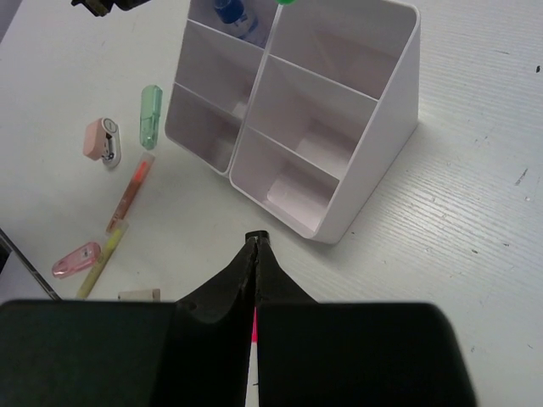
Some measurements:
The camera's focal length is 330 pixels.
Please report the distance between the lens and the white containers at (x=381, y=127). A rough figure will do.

Approximately 9 in

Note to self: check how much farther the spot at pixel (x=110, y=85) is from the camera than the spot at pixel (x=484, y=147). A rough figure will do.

Approximately 9 in

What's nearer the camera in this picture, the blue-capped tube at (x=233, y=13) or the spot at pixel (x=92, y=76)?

The blue-capped tube at (x=233, y=13)

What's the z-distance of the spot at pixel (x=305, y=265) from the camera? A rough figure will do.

Approximately 12 in

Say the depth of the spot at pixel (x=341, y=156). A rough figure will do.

Approximately 13 in

